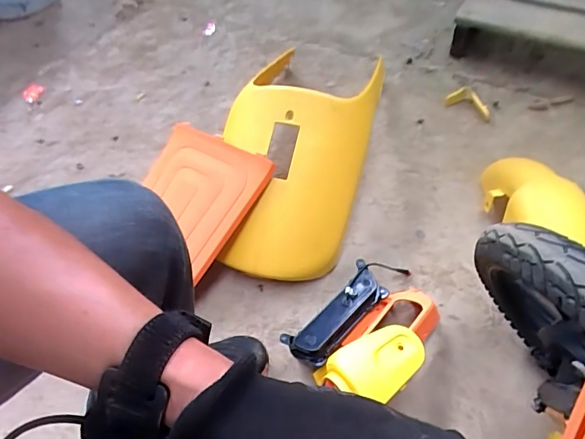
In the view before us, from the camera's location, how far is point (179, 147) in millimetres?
920

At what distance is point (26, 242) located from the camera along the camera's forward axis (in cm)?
23.2

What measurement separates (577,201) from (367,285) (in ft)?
1.13

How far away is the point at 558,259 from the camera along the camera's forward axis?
0.41m

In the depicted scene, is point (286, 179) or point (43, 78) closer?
point (286, 179)

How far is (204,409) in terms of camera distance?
199 millimetres

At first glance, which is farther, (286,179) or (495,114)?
(495,114)

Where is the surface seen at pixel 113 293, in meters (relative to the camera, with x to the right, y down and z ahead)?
(-0.097, 0.040, 0.233)

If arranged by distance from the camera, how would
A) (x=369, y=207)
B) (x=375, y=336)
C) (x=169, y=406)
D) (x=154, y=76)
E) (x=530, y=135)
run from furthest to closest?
1. (x=154, y=76)
2. (x=530, y=135)
3. (x=369, y=207)
4. (x=375, y=336)
5. (x=169, y=406)

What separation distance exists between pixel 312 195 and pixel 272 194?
2.99 inches

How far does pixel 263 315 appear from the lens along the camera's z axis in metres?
0.77

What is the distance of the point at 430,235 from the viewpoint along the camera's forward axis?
845 mm

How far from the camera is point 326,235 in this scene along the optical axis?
2.669 feet

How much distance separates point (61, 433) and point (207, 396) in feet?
2.05

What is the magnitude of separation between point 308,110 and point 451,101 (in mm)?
457

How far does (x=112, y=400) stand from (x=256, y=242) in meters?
0.58

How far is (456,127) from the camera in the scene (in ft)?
3.28

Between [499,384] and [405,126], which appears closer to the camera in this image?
[499,384]

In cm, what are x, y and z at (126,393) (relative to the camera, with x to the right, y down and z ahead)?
(-8.2, 8.5, 21.1)

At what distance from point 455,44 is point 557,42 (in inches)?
9.51

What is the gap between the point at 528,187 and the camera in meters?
0.72

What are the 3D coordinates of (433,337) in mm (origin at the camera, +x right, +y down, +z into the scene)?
(236, 197, 720)

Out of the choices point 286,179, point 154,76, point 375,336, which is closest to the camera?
point 375,336
